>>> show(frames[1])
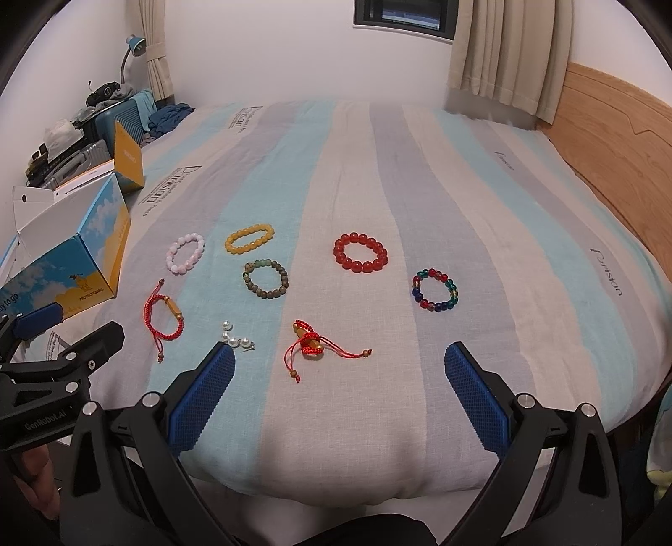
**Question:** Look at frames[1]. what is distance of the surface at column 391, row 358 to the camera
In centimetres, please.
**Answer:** 25.2cm

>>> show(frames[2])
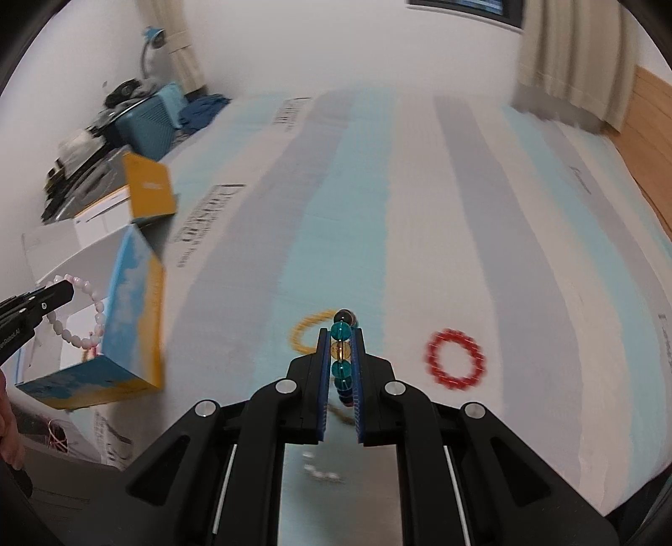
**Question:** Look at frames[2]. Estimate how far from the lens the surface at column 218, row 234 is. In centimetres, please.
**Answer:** 43.7cm

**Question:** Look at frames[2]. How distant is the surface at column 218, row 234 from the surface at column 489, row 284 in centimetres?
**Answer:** 46.3cm

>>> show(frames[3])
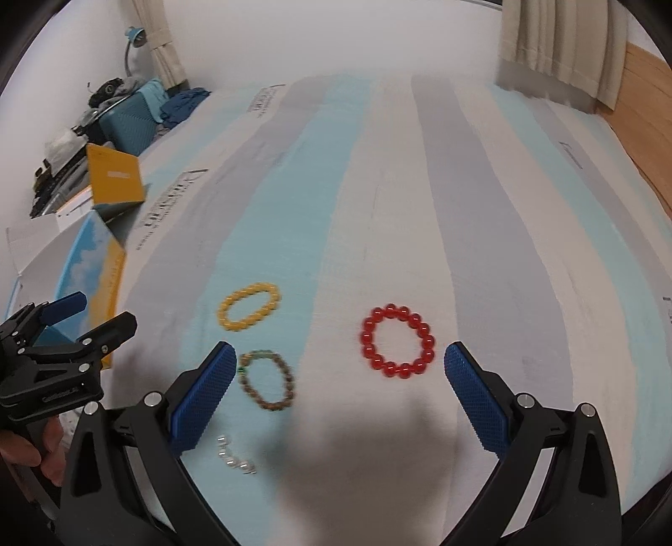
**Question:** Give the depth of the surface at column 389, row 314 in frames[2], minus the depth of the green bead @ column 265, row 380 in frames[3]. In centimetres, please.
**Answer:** 9.1cm

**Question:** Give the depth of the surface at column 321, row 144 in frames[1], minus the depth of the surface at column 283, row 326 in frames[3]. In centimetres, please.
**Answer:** 42.0cm

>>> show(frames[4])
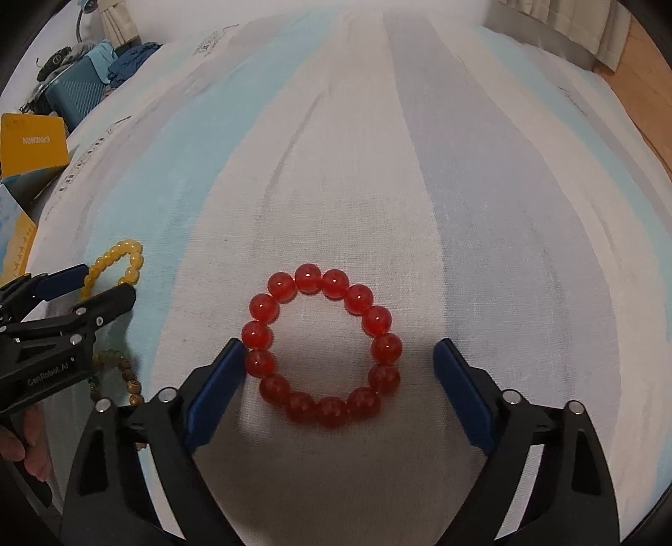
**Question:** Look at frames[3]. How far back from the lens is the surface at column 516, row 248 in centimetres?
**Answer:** 29.4cm

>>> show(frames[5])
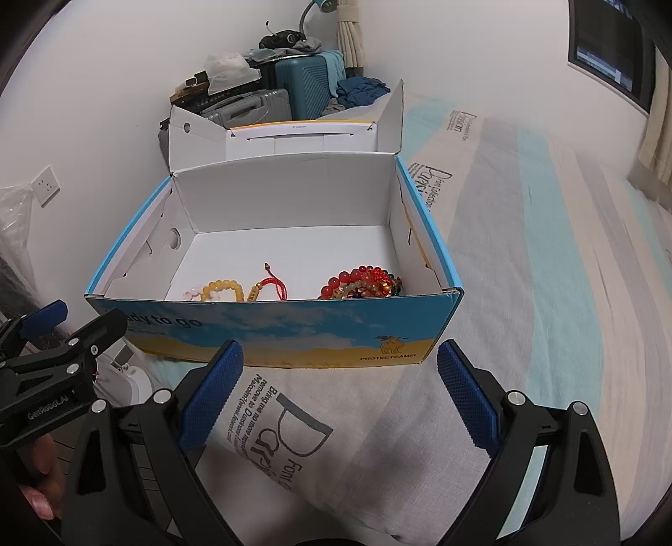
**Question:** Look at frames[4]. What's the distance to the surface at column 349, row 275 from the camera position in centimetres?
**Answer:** 12.9cm

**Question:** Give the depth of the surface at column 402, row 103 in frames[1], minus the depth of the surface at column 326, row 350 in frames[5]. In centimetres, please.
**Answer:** 82.0cm

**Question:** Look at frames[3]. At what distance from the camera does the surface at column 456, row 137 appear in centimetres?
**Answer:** 49.8cm

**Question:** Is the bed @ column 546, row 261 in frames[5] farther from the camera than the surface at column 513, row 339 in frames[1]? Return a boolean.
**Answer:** True

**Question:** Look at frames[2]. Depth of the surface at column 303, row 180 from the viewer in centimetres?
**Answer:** 52.6cm

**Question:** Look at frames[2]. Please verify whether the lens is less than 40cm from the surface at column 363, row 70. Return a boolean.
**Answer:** False

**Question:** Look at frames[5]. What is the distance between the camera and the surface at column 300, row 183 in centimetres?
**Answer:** 33.8cm

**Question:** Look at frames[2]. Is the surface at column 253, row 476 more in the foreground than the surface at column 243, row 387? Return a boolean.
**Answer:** True

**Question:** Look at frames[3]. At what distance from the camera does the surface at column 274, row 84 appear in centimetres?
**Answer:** 81.2cm

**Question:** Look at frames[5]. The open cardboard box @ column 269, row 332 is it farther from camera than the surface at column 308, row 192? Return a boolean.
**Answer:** False

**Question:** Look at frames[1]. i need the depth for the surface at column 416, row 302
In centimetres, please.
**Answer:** 30.3cm

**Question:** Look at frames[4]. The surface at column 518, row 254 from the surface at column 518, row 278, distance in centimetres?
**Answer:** 1.7cm

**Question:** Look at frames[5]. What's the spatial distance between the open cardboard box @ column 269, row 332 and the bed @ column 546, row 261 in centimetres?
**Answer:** 43.5cm

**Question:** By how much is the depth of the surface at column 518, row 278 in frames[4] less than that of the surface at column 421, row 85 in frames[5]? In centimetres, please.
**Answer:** 79.8cm

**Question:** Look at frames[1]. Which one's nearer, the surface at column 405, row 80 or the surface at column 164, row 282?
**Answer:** The surface at column 164, row 282

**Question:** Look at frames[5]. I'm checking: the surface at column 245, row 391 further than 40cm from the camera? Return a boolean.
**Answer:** False

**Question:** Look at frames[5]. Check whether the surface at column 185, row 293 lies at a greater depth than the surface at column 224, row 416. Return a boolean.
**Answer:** True

